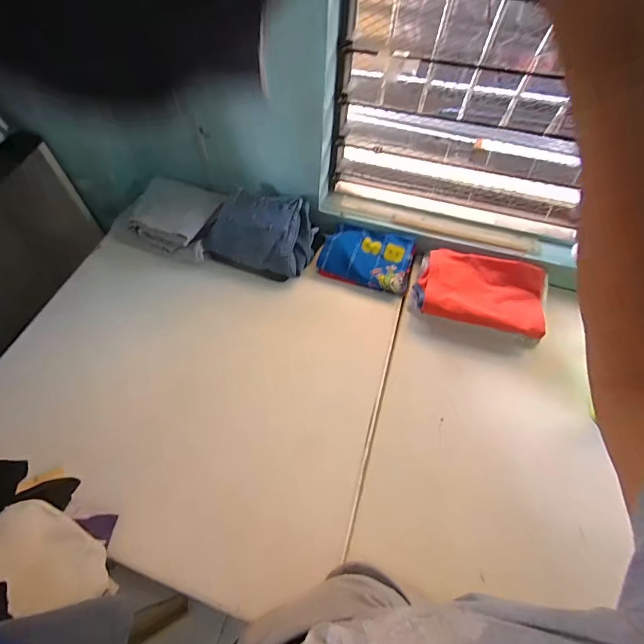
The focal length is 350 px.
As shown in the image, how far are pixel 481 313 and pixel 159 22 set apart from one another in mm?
895

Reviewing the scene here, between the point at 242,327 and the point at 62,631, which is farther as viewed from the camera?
the point at 242,327

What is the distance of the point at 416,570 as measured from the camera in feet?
2.28

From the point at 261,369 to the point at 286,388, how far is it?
81 mm

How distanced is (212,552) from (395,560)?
37.6 centimetres

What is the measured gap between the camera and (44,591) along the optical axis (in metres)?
0.42

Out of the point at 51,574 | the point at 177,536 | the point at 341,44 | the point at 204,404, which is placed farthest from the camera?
the point at 204,404

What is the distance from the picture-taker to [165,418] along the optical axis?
0.77 meters

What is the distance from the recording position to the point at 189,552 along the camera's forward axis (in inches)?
28.00

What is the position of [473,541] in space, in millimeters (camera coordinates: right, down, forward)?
(269, 393, 659)

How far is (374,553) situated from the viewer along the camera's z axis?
0.73 meters

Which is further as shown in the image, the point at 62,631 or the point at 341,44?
the point at 341,44

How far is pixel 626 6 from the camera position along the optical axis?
0.16 m

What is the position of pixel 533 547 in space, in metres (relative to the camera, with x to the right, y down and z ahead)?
(0.337, 0.363, 0.600)

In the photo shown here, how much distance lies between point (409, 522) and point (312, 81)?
0.88 m

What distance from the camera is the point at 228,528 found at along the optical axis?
765 mm

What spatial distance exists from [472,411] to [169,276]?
2.428ft

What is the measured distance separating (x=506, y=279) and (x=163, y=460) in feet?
2.76

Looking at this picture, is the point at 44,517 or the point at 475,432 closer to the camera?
the point at 44,517

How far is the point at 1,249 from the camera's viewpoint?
3.013 feet

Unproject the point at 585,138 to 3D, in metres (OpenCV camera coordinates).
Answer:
(0.136, -0.096, 0.193)

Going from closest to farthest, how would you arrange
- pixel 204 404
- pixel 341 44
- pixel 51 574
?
pixel 51 574 → pixel 341 44 → pixel 204 404

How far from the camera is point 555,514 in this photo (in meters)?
0.58
